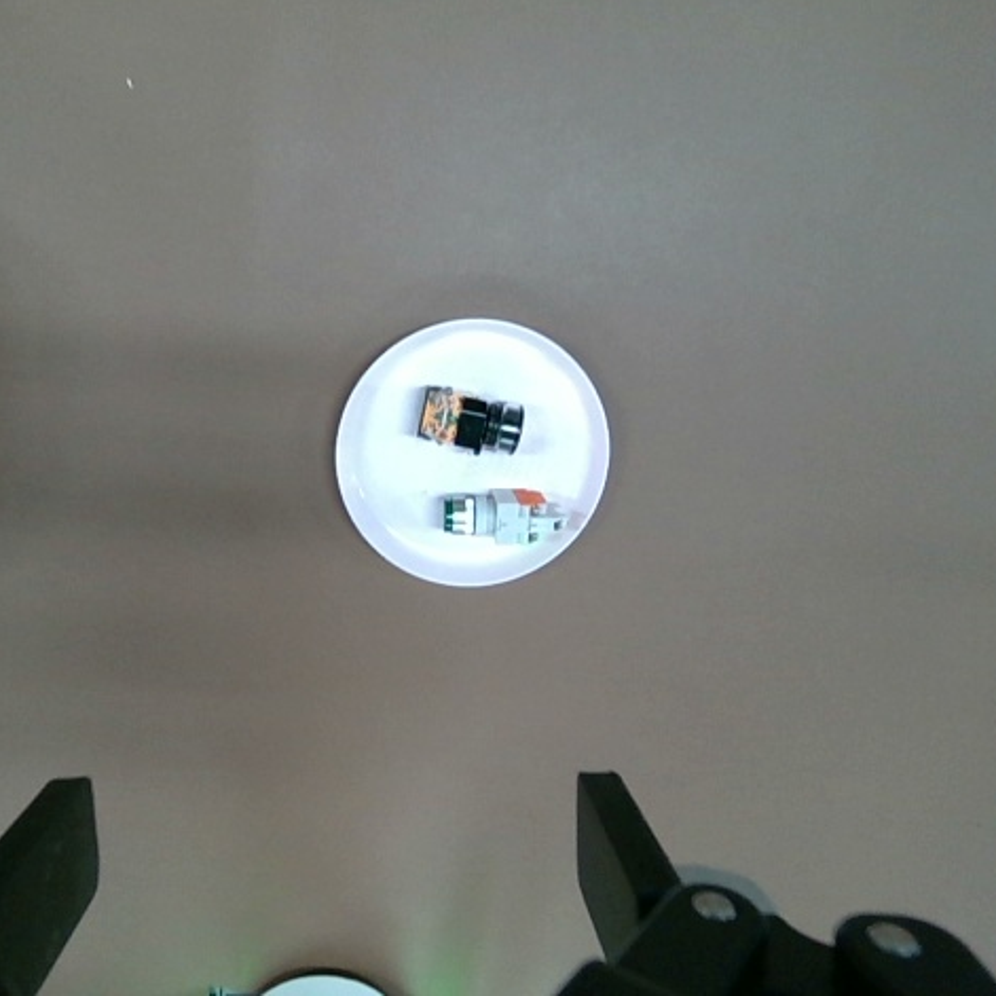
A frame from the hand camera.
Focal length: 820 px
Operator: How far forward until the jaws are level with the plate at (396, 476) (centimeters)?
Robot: 40.5 centimeters.
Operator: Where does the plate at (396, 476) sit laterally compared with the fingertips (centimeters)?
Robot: Around 1.9 centimeters to the right.
